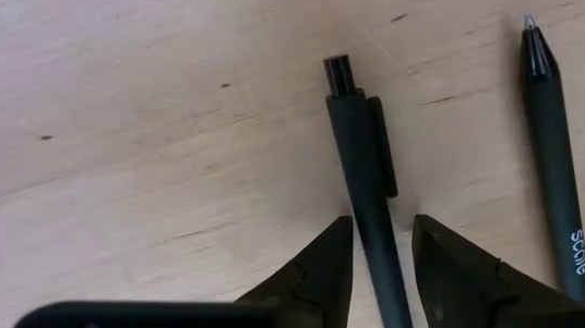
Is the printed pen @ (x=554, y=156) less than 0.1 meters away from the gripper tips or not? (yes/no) yes
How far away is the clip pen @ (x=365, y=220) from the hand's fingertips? 0.012 meters
